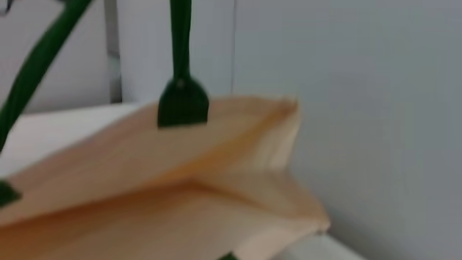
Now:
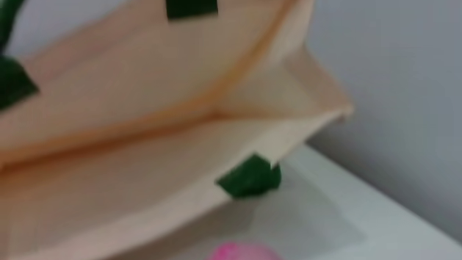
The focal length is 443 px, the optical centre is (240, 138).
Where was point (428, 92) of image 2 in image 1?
[388, 163]
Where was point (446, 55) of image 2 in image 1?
[402, 130]
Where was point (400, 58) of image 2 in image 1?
[362, 131]
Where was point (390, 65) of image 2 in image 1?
[353, 138]
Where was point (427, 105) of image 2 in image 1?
[387, 175]
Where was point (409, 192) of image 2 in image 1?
[374, 259]
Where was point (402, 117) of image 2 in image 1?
[365, 186]
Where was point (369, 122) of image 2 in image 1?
[335, 190]
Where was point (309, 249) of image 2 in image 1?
out of view
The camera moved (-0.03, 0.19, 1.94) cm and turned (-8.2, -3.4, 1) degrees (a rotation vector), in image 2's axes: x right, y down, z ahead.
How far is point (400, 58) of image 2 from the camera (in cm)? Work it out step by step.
Match in image 1: (362, 131)
Lens distortion: small
Corrected for the turn = (362, 131) rotated by (8.2, 3.4, -1) degrees = (392, 64)
Shift in x = 392 - 400 = -8 px, too small to triangulate
Depth by eye ~ 41.7 cm
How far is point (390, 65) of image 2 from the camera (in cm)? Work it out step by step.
Match in image 1: (353, 138)
Lens distortion: small
Corrected for the turn = (353, 138) rotated by (8.2, 3.4, -1) degrees = (382, 71)
Shift in x = 382 - 390 = -8 px, too small to triangulate
Depth by eye ~ 42.9 cm
